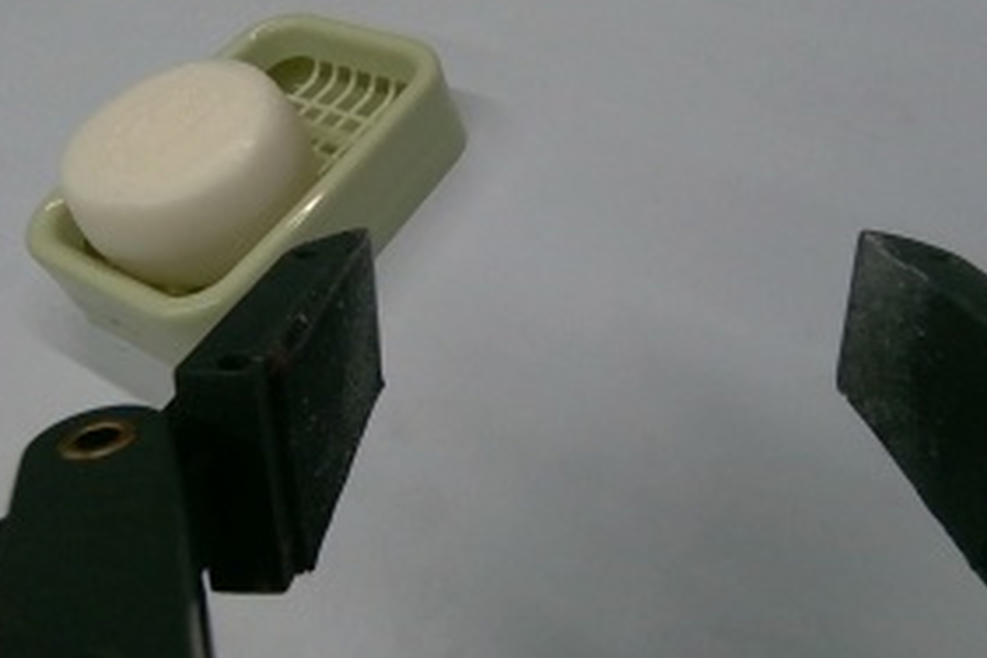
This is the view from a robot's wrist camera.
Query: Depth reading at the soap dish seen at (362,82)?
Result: 10.6 in
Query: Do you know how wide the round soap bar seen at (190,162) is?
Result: 2.5 in
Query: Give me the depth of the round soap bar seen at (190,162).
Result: 7.8 in
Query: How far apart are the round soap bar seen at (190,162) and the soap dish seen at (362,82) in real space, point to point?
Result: 3.3 in
